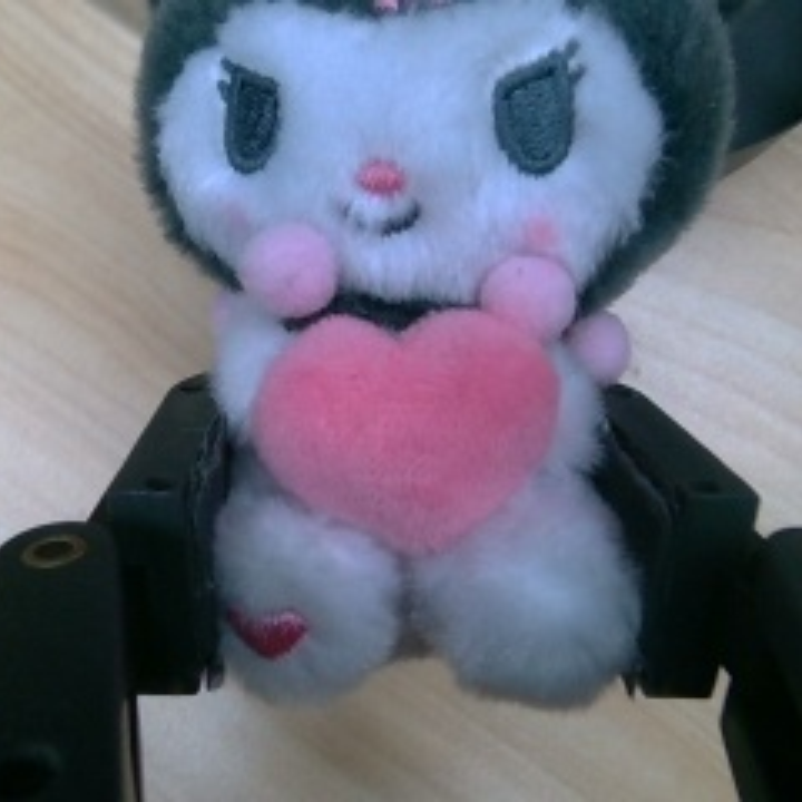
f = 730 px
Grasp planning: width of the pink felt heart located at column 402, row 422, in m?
About 0.024 m
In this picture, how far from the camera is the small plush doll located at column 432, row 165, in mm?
About 68 mm
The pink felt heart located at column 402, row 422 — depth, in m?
About 0.062 m
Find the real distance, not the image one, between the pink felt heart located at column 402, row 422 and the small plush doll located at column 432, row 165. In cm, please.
About 2.5 cm
